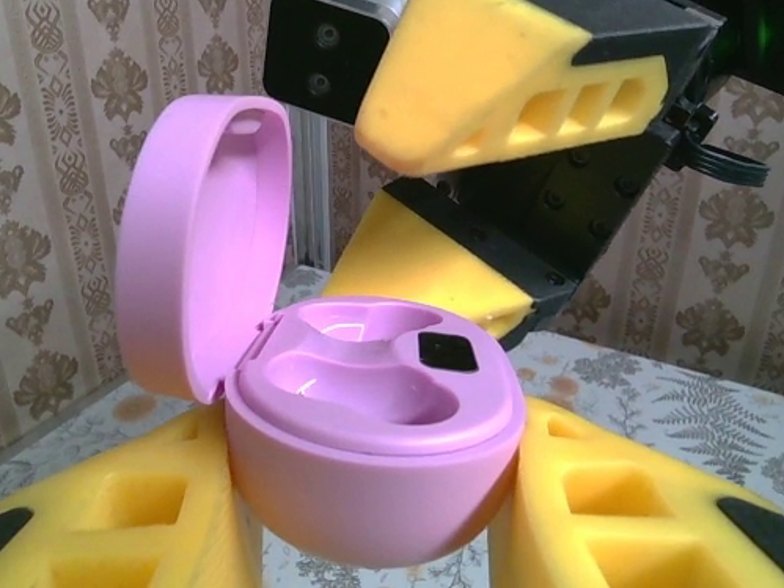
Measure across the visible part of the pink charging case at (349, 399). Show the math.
Real span ≈ 5.6 cm
Opposite edges: (136, 165), (475, 537)
Span in pixels = √((475 − 136)² + (537 − 165)²) = 503 px
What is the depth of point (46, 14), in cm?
54.0
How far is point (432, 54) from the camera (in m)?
0.107
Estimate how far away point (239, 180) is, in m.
0.106
